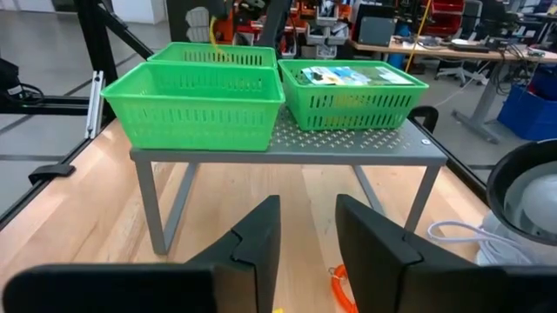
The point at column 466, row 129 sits 262 cm from the camera.
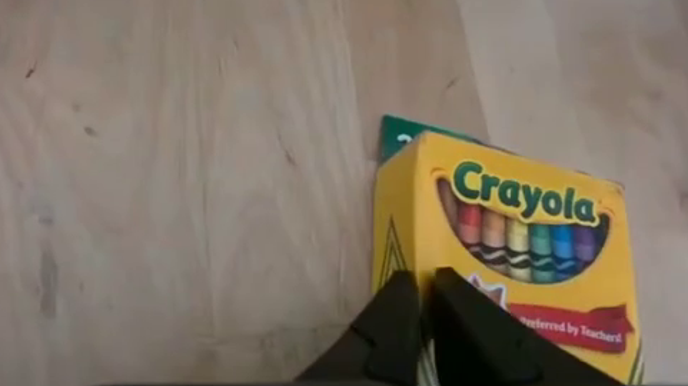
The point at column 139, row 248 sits 10 cm from the camera.
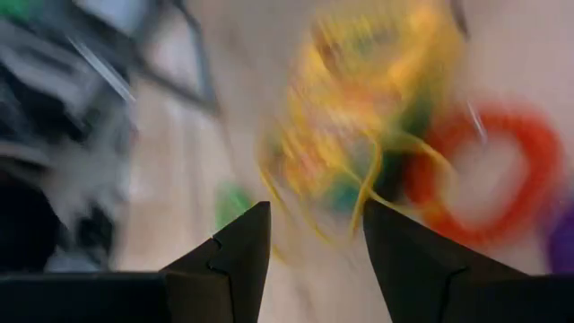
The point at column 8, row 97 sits 63 cm from the camera.
